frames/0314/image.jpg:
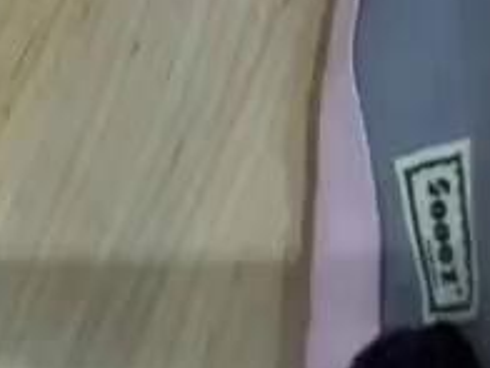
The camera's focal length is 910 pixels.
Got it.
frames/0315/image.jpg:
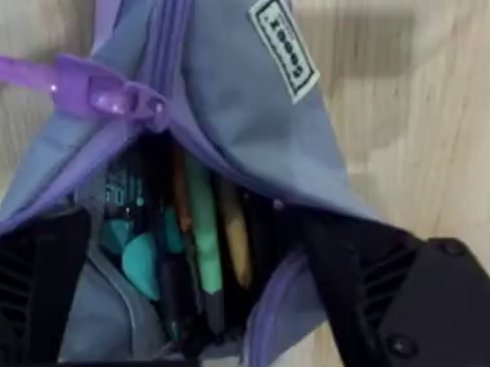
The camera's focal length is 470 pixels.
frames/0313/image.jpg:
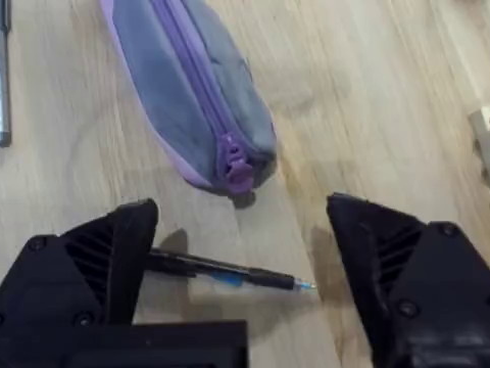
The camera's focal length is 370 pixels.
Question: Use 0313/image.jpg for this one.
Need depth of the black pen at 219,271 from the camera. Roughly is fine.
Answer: around 11 inches

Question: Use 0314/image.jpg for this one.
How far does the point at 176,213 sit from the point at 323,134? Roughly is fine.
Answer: around 2 inches

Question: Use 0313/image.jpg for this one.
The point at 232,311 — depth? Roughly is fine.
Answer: around 11 inches

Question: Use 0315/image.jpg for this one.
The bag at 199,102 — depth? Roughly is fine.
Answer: around 7 inches

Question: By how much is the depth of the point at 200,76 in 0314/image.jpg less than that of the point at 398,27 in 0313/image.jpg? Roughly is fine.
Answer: 3 inches

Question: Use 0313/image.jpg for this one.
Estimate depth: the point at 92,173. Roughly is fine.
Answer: around 11 inches

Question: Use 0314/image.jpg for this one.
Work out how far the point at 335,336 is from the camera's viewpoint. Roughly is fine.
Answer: around 9 inches

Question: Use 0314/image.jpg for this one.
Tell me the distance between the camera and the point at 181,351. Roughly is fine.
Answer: around 10 inches

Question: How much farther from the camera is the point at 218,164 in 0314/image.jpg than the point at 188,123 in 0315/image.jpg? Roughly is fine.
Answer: 3 inches

